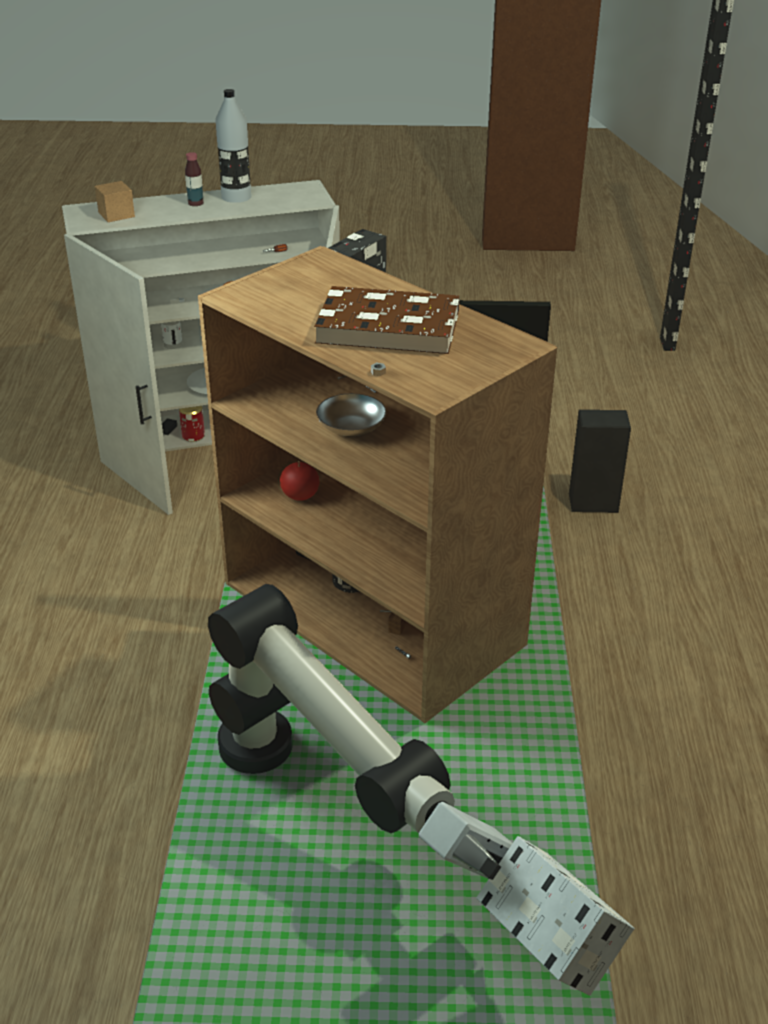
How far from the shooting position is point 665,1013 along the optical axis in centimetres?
231.2

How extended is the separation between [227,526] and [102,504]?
153.2 centimetres

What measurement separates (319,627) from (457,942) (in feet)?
2.204

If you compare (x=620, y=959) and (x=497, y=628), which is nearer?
(x=497, y=628)

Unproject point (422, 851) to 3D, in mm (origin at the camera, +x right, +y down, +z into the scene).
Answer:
(57, 501, 1789)

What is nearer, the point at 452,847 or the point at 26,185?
the point at 452,847

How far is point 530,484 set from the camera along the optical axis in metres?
1.913

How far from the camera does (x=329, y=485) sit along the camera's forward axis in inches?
86.15

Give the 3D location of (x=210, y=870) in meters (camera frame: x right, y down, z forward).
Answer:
(-0.252, 0.521, 1.760)

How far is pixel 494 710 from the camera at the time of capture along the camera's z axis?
202.0cm

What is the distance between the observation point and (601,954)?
4.607 ft

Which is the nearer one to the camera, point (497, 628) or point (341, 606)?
point (497, 628)

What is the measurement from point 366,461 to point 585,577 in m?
1.596

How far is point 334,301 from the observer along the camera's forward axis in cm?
185.3

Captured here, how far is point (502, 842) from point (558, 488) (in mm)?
2223

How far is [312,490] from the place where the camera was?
6.967ft

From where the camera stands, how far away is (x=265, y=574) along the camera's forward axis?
229.2 centimetres

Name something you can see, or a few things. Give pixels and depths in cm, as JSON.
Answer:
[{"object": "box", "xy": [555, 916], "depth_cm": 143.0}, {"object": "block", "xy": [396, 624], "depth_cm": 214.4}]
